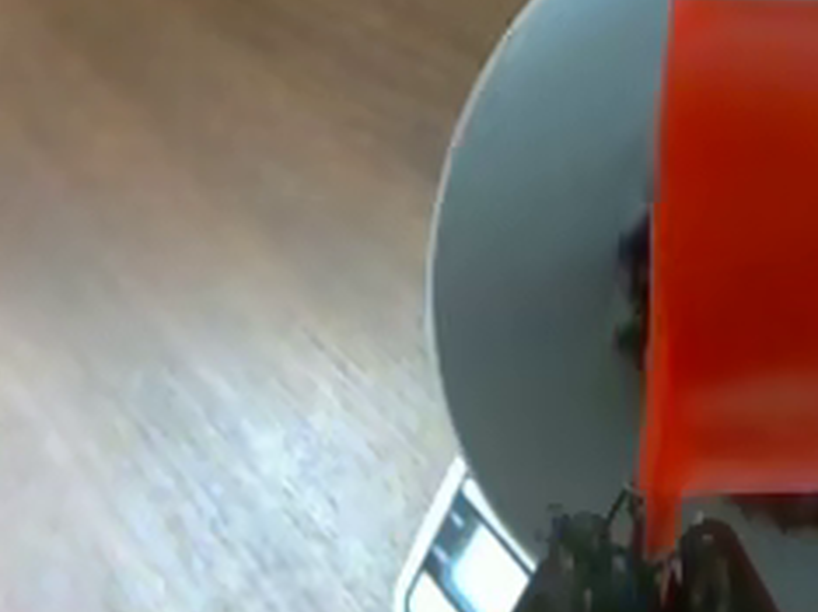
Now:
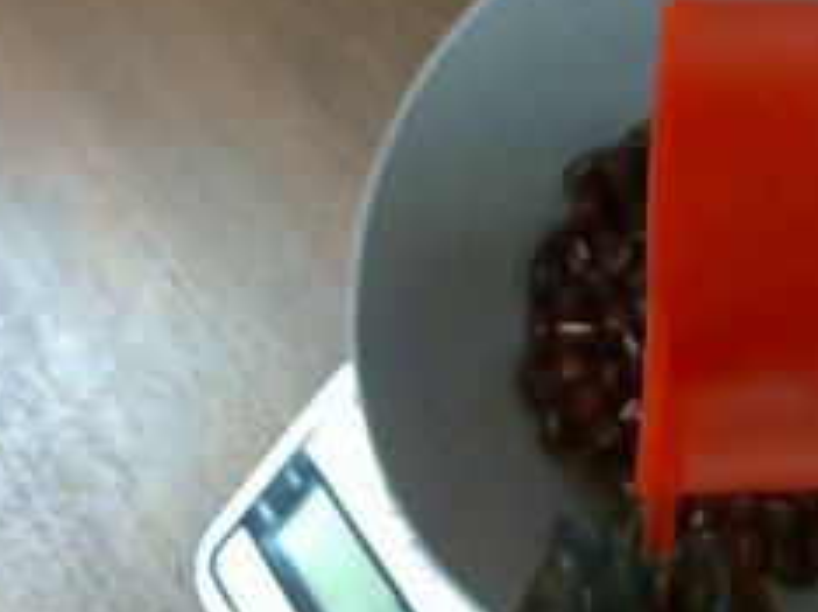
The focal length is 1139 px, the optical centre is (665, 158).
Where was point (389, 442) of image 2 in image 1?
[486, 464]
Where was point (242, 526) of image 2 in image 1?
[424, 571]
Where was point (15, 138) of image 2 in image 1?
[199, 270]
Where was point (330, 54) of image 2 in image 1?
[434, 138]
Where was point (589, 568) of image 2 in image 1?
on the gripper
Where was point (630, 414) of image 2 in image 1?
hidden
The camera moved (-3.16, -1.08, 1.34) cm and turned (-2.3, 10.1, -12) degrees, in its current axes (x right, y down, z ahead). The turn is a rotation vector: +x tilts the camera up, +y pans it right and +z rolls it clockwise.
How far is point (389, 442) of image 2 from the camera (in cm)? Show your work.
In image 1: (486, 464)
Lens distortion: small
With the camera's turn undone = (486, 464) rotated by (2.3, -10.1, 12) degrees = (218, 363)
Parallax in x = 218 − 389 = -171 px
Pixels from centre = 218 − 665 = -447 px
Depth = (focal length × move right − pixels from centre × move ahead) ÷ parallax = (1139 × (-3.16) − (-447) × 1.34) ÷ (-171) = (-3599.24 − (-598.98)) ÷ (-171) = -3000.26 ÷ (-171) = 17.5 cm
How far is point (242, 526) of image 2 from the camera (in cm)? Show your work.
In image 1: (424, 571)
Lens distortion: small
With the camera's turn undone = (424, 571) rotated by (2.3, -10.1, 12) degrees = (128, 461)
Parallax in x = 128 − 242 = -114 px
Pixels from centre = 128 − 665 = -537 px
Depth = (focal length × move right − pixels from centre × move ahead) ÷ parallax = (1139 × (-3.16) − (-537) × 1.34) ÷ (-114) = (-3599.24 − (-719.58)) ÷ (-114) = -2879.66 ÷ (-114) = 25.3 cm
